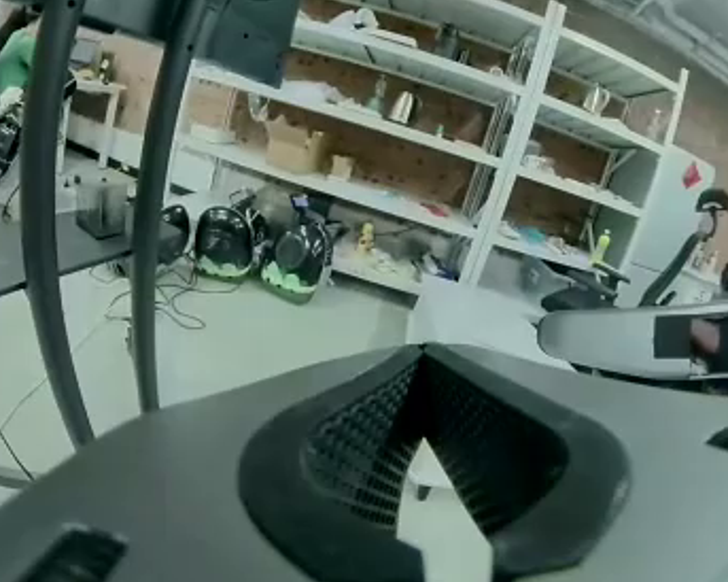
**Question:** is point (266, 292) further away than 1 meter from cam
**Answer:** Yes.

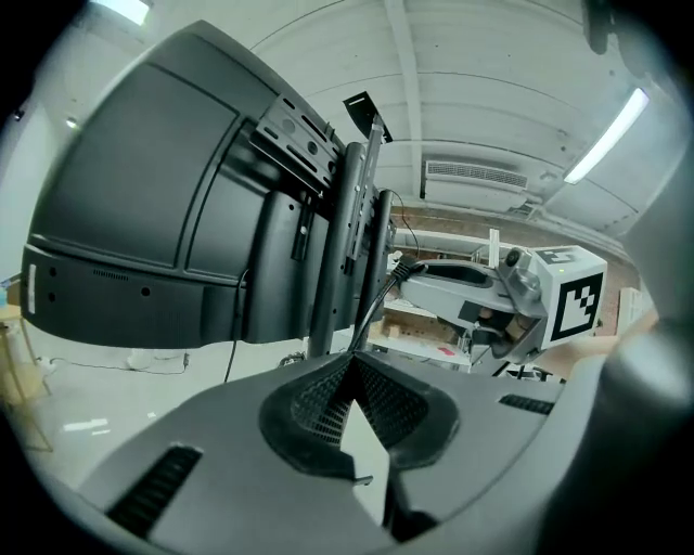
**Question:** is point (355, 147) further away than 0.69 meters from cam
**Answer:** No.

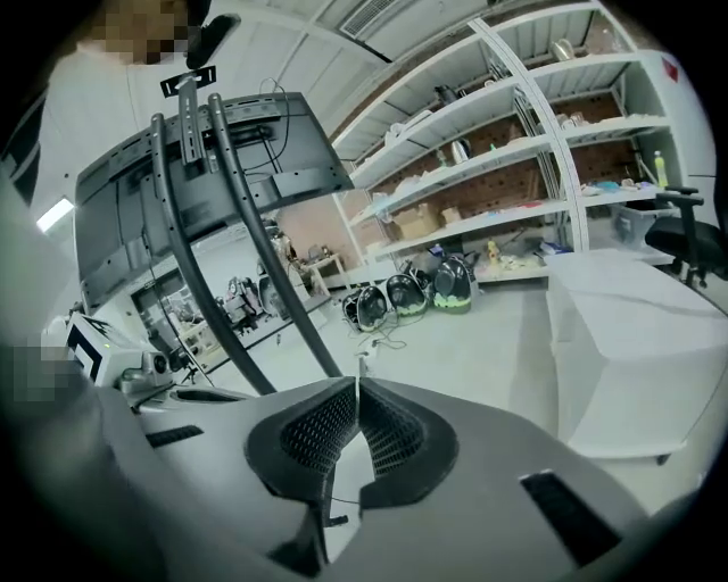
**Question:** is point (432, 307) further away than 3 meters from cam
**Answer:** No.

